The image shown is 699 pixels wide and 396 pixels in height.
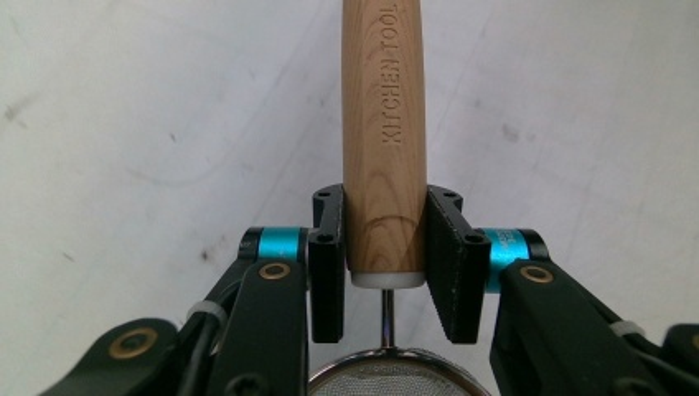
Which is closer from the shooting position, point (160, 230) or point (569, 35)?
point (160, 230)

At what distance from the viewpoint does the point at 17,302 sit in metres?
0.142

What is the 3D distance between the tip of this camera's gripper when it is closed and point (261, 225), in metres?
0.062

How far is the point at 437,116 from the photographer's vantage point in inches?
6.69

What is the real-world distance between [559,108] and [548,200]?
4.9cm

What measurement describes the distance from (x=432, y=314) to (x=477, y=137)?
0.271 ft

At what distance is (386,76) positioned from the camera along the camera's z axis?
8.6 cm

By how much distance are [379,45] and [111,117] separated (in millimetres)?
145

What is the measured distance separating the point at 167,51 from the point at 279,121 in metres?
0.071

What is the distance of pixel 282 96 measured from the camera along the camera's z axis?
0.172 m

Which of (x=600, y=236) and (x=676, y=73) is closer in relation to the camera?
(x=600, y=236)

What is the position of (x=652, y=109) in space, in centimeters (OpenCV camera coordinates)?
(14.7, -4.3, 17.3)

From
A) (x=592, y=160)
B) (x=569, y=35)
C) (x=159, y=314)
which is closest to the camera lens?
(x=159, y=314)

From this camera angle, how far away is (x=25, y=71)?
0.574ft

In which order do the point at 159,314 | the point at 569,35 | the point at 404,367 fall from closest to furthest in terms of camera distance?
the point at 404,367
the point at 159,314
the point at 569,35

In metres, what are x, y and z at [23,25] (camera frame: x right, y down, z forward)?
(-0.167, -0.089, 0.183)

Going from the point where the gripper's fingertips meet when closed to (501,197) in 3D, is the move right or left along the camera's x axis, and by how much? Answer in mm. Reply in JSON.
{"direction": "right", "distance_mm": 58}

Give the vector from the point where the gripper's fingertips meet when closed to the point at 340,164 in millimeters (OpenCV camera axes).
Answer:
(-14, -23, 48)

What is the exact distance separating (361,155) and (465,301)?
3.9 cm

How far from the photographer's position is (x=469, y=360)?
0.132m

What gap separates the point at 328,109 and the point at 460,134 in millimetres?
63

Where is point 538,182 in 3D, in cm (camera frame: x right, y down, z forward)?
(8.5, -0.7, 16.1)

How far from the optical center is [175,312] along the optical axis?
142 mm

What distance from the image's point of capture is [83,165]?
6.32 inches

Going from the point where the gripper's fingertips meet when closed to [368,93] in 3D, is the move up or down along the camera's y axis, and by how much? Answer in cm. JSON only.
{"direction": "up", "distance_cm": 3.3}

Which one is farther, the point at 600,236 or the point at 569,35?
the point at 569,35

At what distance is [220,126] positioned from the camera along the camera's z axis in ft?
0.548
